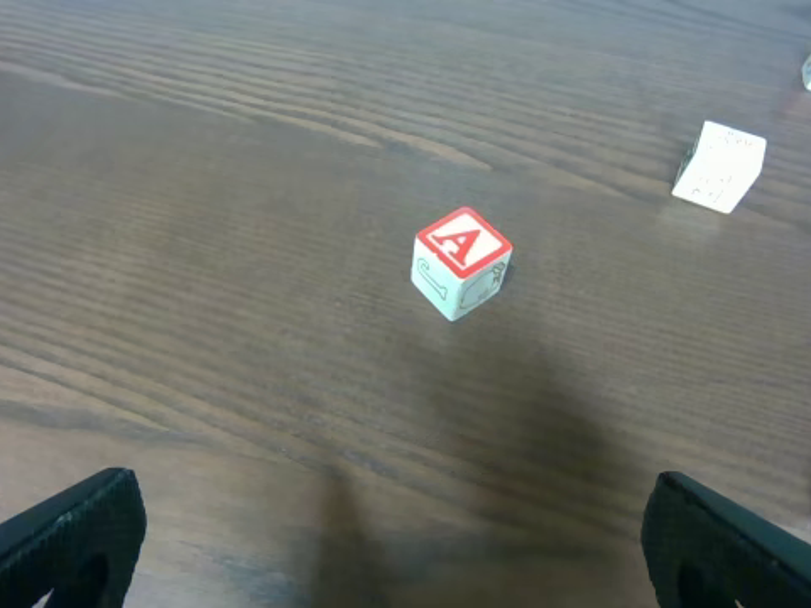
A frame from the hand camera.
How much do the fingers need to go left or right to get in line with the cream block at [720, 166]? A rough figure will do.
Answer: 0.16 m to the right.
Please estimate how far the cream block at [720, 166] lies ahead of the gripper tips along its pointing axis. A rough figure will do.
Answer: Approx. 0.20 m.
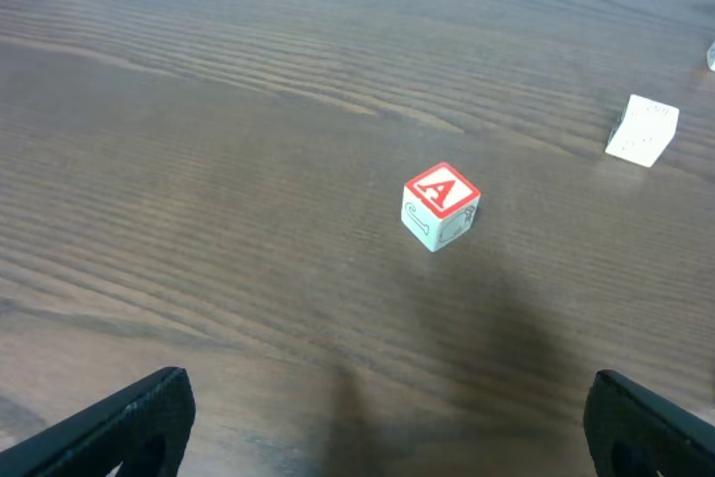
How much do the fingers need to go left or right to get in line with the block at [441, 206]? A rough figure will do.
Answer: 0.03 m to the right.
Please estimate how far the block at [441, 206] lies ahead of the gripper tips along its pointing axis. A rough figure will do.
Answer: Approx. 0.13 m.
